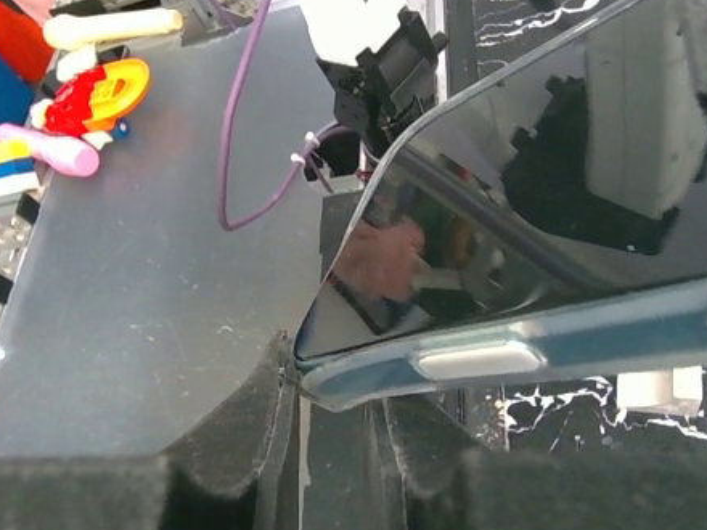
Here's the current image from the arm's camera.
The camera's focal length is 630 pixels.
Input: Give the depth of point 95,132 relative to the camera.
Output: I'd say 75.2 cm.
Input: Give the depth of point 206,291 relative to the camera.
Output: I'd say 60.2 cm.
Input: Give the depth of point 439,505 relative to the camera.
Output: I'd say 4.3 cm.
